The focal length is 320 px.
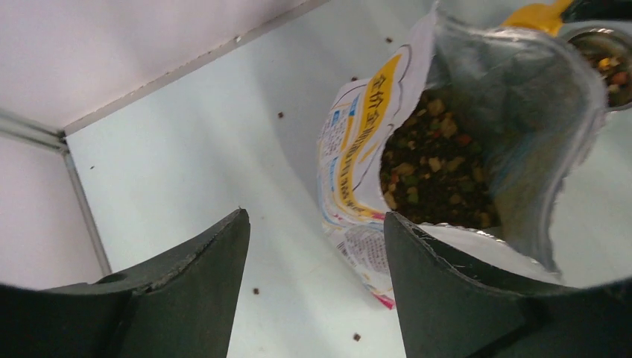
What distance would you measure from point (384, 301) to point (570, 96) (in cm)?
30.7

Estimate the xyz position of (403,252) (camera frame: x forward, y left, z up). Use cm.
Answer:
(11.4, -3.0, -2.6)

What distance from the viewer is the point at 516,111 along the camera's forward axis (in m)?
0.307

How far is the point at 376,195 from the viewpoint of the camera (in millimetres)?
203

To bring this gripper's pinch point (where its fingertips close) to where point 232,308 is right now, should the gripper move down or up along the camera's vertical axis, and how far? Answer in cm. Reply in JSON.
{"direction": "down", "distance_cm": 3.1}

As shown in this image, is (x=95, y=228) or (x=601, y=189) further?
(x=95, y=228)

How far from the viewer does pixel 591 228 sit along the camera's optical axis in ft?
1.508

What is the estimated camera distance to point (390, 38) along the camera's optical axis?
1.781 feet

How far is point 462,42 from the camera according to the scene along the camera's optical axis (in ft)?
0.842

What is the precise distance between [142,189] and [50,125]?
0.215 metres

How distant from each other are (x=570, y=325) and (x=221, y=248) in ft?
0.307

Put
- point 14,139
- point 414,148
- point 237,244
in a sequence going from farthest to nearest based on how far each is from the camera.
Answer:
point 14,139 → point 414,148 → point 237,244

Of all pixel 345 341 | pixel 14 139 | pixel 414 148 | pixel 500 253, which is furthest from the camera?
pixel 14 139

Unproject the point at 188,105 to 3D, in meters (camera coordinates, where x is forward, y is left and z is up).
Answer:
(0.553, 0.226, 0.129)

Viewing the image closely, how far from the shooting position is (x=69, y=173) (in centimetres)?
56.1

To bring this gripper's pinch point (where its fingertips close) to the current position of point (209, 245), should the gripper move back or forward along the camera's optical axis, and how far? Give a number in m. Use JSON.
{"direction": "back", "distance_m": 0.049}

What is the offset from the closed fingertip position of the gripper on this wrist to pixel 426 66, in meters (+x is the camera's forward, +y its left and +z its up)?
(0.082, -0.081, 0.100)

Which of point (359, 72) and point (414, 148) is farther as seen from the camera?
point (359, 72)

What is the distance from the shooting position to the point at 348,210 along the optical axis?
0.878 ft

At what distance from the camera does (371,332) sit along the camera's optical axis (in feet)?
1.509

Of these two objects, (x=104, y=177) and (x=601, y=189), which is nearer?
(x=601, y=189)

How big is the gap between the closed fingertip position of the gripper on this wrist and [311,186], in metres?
0.358

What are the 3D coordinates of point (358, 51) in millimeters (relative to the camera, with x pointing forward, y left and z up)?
(543, -68, 219)

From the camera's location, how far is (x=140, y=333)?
0.198 feet

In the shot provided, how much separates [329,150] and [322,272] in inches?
9.30

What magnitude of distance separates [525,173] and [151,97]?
0.571m

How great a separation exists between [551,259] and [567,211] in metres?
0.351
